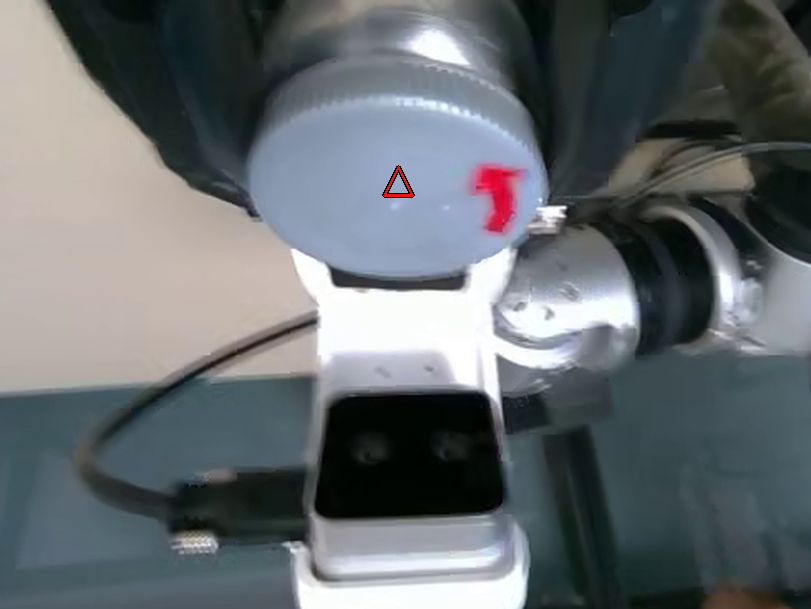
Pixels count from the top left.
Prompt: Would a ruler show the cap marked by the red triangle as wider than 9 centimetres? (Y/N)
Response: N

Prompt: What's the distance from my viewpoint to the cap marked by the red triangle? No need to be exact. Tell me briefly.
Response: About 11 centimetres.

